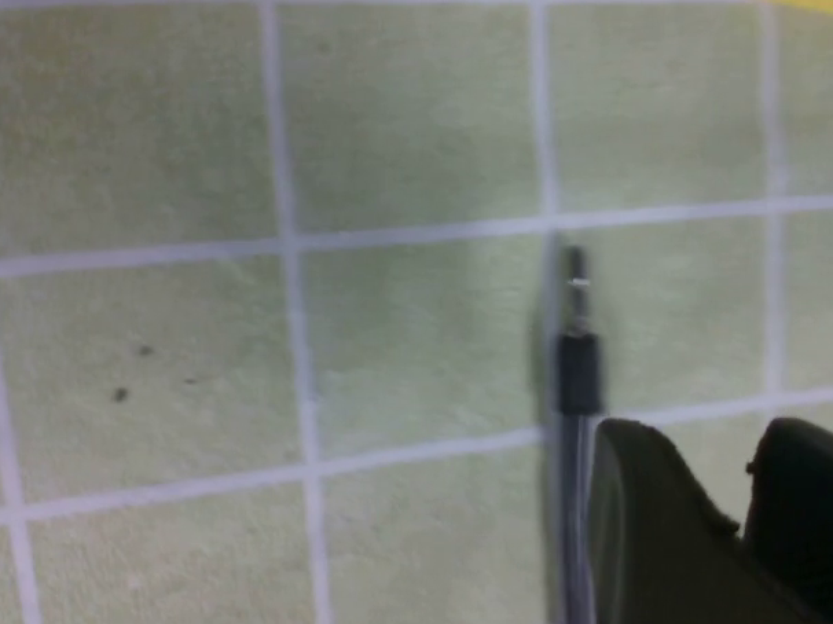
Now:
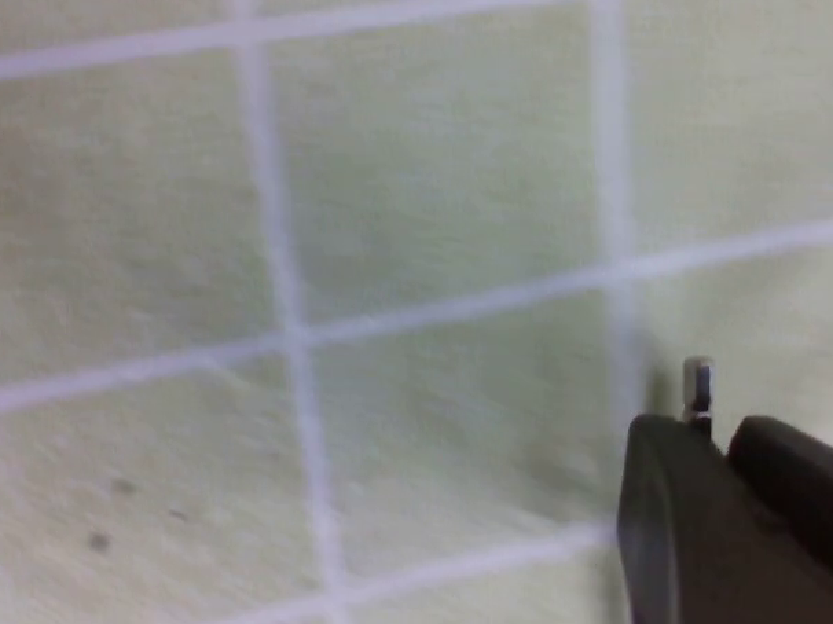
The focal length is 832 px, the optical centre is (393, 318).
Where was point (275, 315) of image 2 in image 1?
[276, 228]
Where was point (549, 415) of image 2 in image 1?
[486, 339]
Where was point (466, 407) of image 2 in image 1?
[421, 324]
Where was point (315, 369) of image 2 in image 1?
[303, 276]
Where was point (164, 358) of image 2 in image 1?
[182, 251]
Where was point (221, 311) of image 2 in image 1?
[234, 219]
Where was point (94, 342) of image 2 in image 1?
[127, 231]
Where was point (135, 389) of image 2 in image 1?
[155, 274]
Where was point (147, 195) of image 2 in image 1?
[186, 116]
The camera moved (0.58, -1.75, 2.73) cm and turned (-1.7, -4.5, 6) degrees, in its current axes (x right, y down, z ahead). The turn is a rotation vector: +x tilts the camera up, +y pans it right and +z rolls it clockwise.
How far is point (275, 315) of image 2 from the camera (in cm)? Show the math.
Same point in image 1: (276, 228)
Lens distortion: small
With the camera's turn undone = (276, 228) rotated by (1.7, 4.5, -6) degrees = (332, 213)
Parallax in y = 213 − 315 = -102 px
Pixels from centre = 213 − 318 = -105 px
Depth = (focal length × move down − pixels from centre × move ahead) ÷ parallax = (832 × (-1.75) − (-105) × 2.73) ÷ (-102) = (-1456 − (-286.65)) ÷ (-102) = -1169.35 ÷ (-102) = 11.5 cm
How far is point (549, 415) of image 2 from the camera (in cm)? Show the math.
Same point in image 1: (486, 339)
Lens distortion: small
With the camera's turn undone = (486, 339) rotated by (1.7, 4.5, -6) degrees = (553, 301)
Parallax in y = 301 − 415 = -114 px
Pixels from centre = 301 − 318 = -17 px
Depth = (focal length × move down − pixels from centre × move ahead) ÷ parallax = (832 × (-1.75) − (-17) × 2.73) ÷ (-114) = (-1456 − (-46.41)) ÷ (-114) = -1409.59 ÷ (-114) = 12.4 cm
